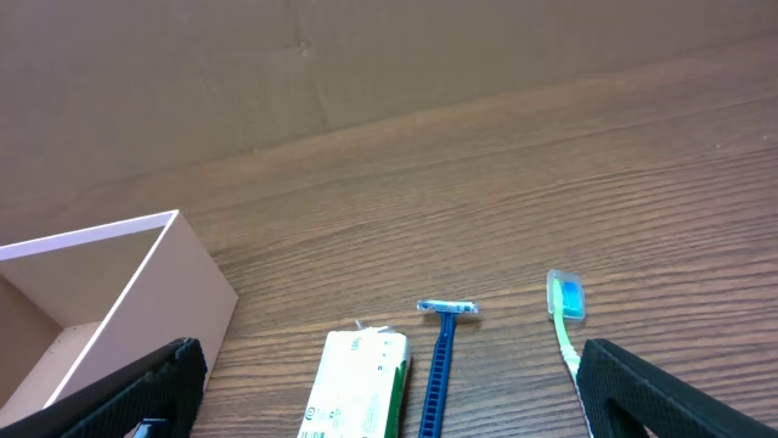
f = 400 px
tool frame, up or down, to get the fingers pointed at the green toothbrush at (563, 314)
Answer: Down
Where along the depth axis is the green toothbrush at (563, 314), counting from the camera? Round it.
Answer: Around 0.27 meters
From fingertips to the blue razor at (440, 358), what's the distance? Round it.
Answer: Around 0.18 meters
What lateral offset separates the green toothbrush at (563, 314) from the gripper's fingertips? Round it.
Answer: Right 0.12 meters
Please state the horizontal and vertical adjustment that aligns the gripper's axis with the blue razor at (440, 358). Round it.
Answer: Right 0.04 meters, down 0.12 meters
